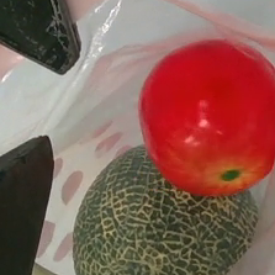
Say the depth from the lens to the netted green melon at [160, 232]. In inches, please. It's 10 in away.
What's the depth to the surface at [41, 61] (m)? The camera is 0.20 m from the surface at [41, 61].
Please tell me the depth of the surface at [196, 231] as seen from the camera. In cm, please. Estimated at 25 cm.
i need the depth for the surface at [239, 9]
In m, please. 0.49 m.
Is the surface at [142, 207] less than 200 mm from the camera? Nope
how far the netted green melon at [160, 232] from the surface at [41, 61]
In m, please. 0.11 m or so.
